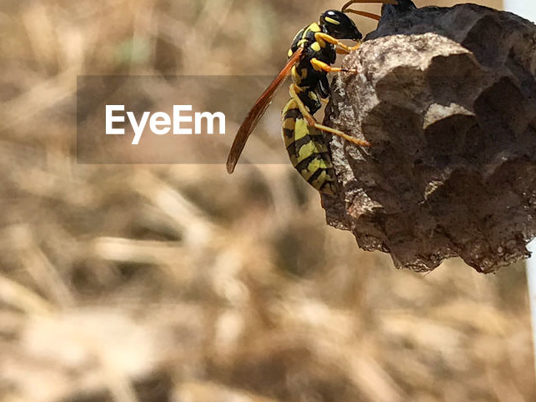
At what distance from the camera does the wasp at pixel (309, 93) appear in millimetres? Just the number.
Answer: 120
